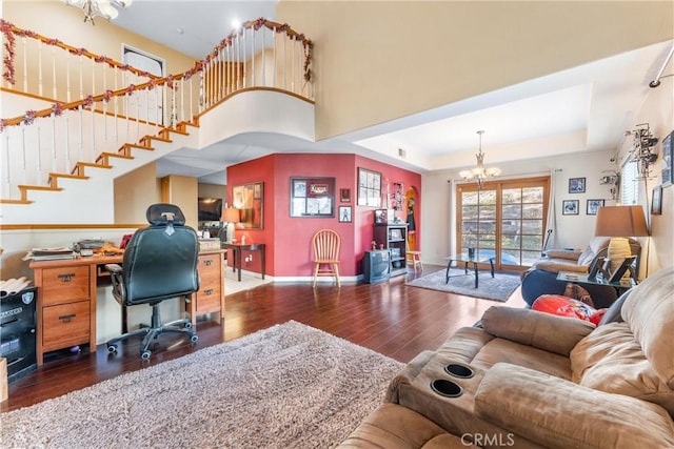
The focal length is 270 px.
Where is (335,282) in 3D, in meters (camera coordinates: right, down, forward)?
(-0.03, 1.05, 4.97)

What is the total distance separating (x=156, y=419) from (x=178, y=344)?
1.04 meters

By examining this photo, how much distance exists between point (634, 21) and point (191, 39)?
7.05 m

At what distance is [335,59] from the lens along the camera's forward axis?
3951mm

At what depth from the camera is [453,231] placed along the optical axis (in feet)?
22.6

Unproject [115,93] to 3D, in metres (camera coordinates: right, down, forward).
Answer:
(-3.14, -1.86, 3.88)

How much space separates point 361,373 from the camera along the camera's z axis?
6.51ft

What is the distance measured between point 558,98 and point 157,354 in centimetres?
552

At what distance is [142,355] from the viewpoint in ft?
7.22

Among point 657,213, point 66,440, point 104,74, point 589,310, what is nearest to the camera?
point 66,440

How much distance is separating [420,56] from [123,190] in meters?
5.35

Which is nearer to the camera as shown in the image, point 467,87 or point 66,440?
point 66,440

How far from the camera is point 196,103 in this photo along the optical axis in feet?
20.2

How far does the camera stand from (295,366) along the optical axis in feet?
6.83

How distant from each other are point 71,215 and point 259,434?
148 inches

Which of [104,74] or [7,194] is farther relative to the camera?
[104,74]

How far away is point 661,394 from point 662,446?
0.77 feet

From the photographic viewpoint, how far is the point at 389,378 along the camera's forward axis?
1.93 metres

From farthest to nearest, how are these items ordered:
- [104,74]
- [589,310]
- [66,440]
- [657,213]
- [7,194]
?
[104,74], [7,194], [657,213], [589,310], [66,440]

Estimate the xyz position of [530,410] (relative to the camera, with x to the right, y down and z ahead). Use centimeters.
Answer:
(52, 51, 74)

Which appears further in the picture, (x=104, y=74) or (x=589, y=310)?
(x=104, y=74)

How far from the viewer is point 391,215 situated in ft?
19.3

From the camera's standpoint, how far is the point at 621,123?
346 cm
